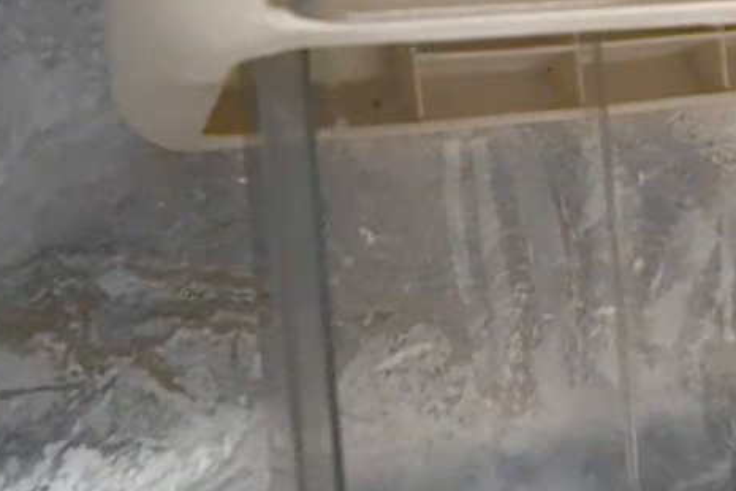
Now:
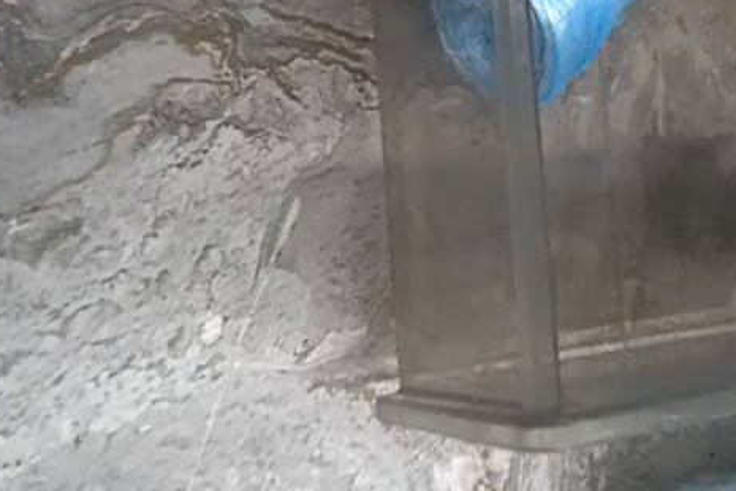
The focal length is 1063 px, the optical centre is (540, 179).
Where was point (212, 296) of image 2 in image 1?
out of view
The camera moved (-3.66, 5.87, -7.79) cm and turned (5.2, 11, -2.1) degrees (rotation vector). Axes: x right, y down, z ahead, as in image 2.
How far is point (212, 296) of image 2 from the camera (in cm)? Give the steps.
Same point in image 1: out of view, so can't triangulate
Estimated depth: about 21.0 cm
